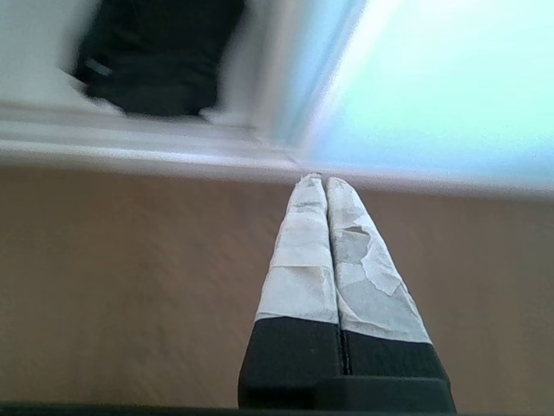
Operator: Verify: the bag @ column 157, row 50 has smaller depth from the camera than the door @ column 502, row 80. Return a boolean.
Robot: False
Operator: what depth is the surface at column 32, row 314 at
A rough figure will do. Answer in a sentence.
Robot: The surface at column 32, row 314 sits about 791 millimeters away.
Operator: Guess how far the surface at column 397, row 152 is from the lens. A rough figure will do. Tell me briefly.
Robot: About 812 millimeters.
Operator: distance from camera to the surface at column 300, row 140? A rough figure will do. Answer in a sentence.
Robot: It's 768 millimeters away.
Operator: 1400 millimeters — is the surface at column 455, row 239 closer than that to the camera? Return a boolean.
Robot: True
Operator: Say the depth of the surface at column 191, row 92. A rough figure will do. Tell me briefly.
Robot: Depth: 755 millimeters.
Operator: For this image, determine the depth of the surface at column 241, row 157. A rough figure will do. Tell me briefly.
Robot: Looks like 862 millimeters.
